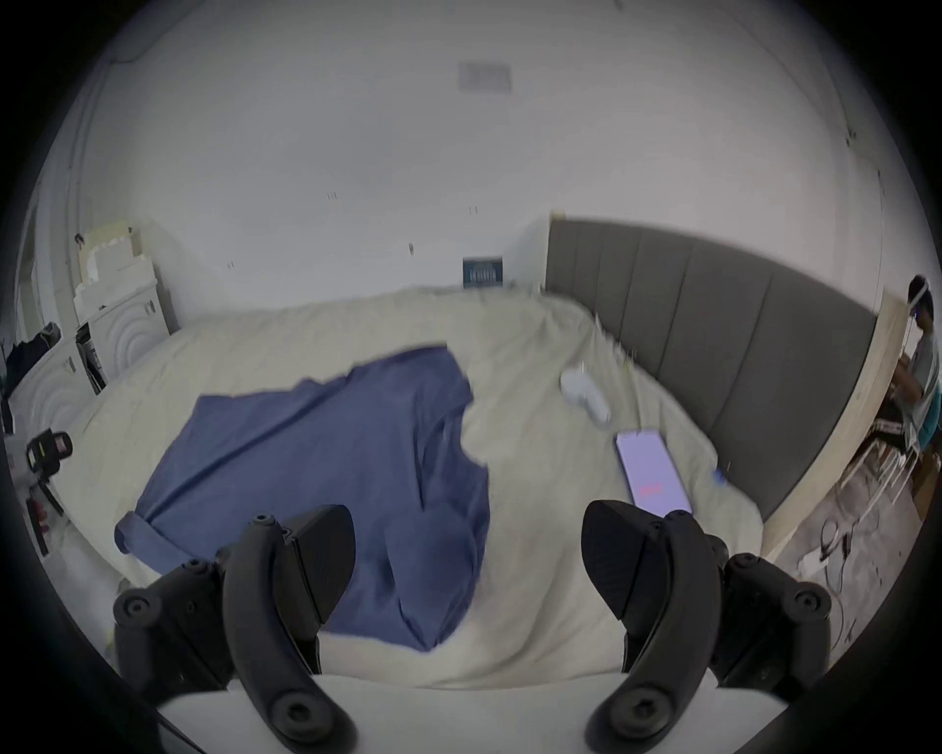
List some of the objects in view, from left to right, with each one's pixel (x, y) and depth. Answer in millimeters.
- blue shirt: [380, 440]; 393 mm
- dark blue box: [484, 272]; 1187 mm
- smartphone: [655, 486]; 303 mm

